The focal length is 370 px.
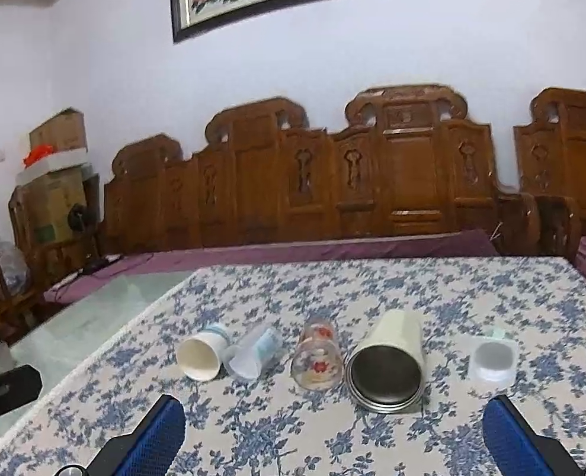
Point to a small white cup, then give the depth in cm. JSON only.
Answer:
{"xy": [494, 359], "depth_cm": 37.7}

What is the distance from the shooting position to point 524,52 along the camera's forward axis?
121.2 cm

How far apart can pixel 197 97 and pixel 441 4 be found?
49.57 inches

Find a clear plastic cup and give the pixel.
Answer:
(254, 352)

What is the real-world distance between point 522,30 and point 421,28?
0.458 meters

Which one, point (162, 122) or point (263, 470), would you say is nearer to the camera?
point (263, 470)

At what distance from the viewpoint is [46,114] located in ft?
7.268

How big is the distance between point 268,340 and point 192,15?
186.0cm

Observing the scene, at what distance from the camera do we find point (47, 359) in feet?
2.125

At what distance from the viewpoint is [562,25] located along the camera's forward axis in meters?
1.102

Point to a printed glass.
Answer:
[318,355]

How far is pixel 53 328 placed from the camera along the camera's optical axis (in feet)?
2.682

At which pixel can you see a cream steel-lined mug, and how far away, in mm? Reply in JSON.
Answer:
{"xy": [386, 367], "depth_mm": 402}

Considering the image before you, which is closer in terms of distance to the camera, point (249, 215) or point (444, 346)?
point (444, 346)

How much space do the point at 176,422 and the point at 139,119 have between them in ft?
7.093

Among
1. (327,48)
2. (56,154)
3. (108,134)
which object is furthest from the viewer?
(108,134)

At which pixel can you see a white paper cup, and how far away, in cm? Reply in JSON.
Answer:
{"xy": [201, 353], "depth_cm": 49.7}

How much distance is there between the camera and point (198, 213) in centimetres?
181.9

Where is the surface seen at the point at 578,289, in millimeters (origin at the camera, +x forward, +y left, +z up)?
(560, -564, -79)

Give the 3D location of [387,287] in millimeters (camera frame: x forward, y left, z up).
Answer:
(716, -190, -98)

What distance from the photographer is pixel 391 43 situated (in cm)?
140.9

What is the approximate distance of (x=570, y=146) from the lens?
119.0 centimetres
